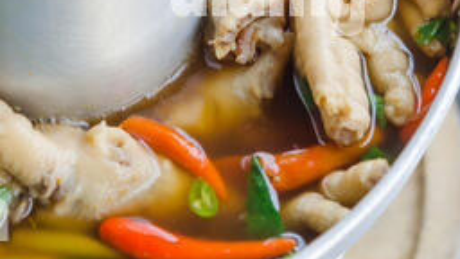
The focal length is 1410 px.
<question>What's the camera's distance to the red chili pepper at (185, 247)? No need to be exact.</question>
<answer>Approximately 46 centimeters.</answer>
